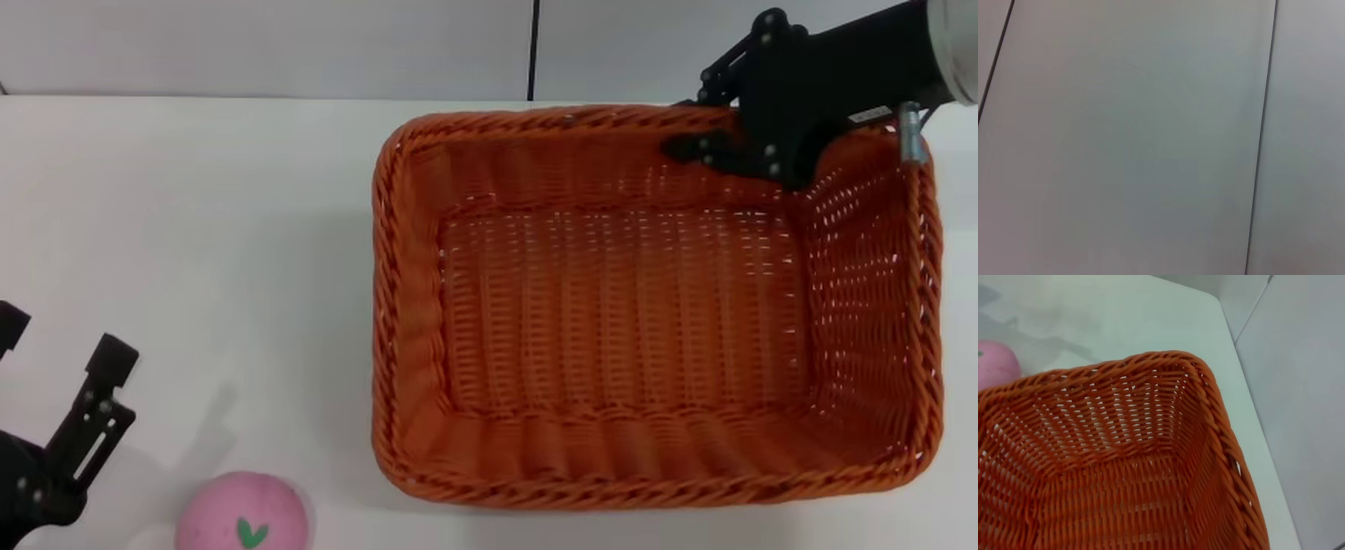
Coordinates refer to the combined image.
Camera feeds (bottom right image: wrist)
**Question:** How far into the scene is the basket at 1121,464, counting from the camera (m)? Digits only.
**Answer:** 0.365

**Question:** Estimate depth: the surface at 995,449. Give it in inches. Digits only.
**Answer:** 11.1

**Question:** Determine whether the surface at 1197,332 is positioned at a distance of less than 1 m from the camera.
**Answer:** Yes.

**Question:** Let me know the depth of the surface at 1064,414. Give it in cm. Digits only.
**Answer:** 30.4

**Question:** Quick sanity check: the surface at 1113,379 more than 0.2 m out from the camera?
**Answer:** Yes.

